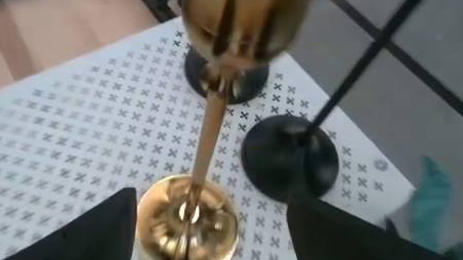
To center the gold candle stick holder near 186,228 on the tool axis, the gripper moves 0.008 m left and 0.059 m down.
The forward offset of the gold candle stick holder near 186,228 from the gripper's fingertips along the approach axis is 0.072 m.
